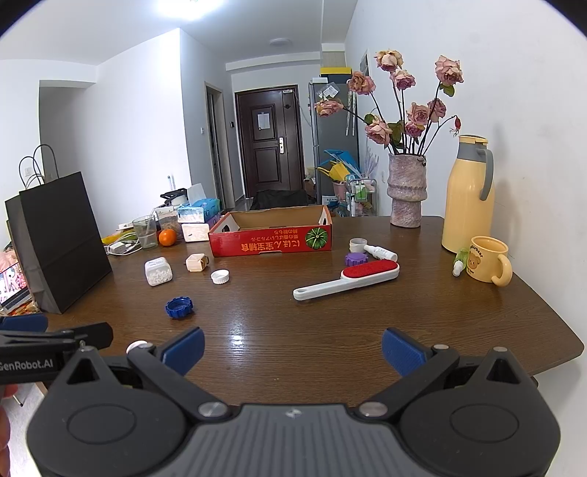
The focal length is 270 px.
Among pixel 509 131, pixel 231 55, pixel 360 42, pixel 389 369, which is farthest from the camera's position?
pixel 231 55

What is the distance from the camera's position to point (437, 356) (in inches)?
3.10

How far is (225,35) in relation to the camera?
262.8cm

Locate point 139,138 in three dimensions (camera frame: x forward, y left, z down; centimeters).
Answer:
(267.5, 190.8, -154.1)

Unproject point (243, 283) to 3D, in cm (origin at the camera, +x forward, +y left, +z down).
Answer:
(59.2, 11.5, 4.1)

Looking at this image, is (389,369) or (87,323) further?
(87,323)

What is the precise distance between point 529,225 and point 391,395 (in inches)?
29.28

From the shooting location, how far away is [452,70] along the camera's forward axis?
17.88 inches

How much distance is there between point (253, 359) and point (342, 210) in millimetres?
2575

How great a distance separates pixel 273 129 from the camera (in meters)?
4.605

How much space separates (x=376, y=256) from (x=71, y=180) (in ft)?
2.811

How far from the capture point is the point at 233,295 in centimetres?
55.1

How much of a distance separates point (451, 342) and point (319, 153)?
3.197 meters

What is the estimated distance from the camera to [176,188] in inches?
116.31

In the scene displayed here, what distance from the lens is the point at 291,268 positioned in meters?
0.640

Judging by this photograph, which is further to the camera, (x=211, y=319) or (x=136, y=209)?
(x=136, y=209)

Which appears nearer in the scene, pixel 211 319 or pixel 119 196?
pixel 211 319

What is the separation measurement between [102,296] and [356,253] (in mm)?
661

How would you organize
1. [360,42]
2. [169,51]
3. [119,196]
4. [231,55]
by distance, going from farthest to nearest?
[231,55]
[119,196]
[169,51]
[360,42]

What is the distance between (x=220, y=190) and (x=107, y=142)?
6.370ft

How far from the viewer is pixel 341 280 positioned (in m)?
0.526

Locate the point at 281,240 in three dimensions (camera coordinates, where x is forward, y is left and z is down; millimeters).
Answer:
(708, 38, -63)

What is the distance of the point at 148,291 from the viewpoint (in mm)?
583
